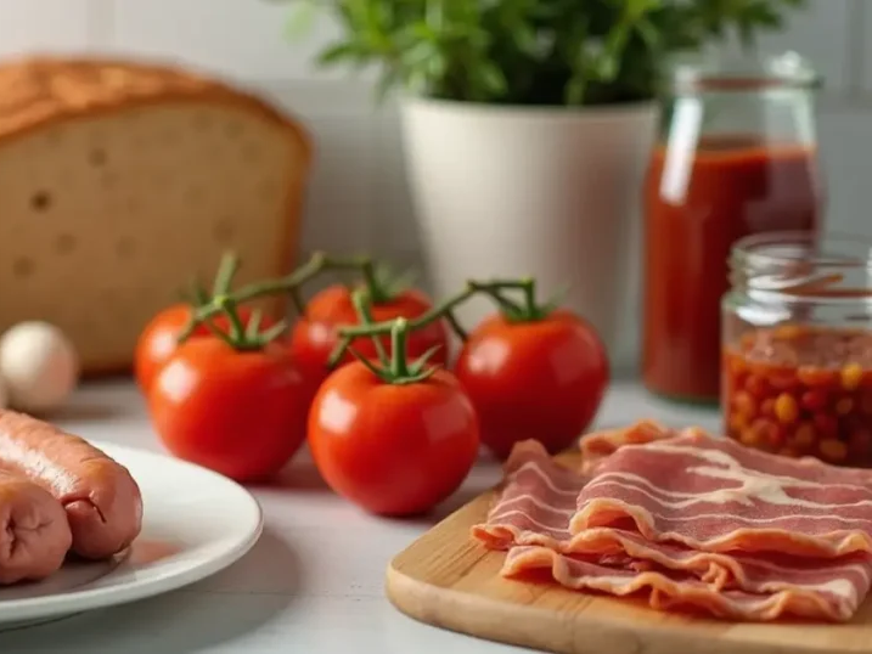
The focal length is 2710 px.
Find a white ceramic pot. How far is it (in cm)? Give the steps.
Location: (530, 199)
Edge pixels: (406, 154), (639, 244)
Span in the image = √((639 - 406)² + (244 - 154)²) = 250 px
Physical span ≈ 11.5 cm
Depth = focal length · physical span / span in the image = 2710 · 11.5 / 250 = 124.7 cm
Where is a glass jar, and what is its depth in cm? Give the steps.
Location: (718, 206)
Edge pixels: (658, 393), (768, 58)
Span in the image = √((768 - 658)² + (393 - 58)²) = 353 px
Physical span ≈ 15.7 cm
Depth = focal length · physical span / span in the image = 2710 · 15.7 / 353 = 120.5 cm
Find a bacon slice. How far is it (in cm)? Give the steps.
Location: (684, 588)
Edge pixels: (505, 563), (854, 613)
Span in the image = √((854 - 505)² + (613 - 563)²) = 353 px
Physical span ≈ 12.0 cm
Depth = focal length · physical span / span in the image = 2710 · 12.0 / 353 = 92.1 cm
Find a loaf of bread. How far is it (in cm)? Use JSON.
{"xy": [86, 189], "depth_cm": 126.3}
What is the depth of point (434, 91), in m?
1.28
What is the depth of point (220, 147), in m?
1.29
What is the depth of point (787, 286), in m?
1.12
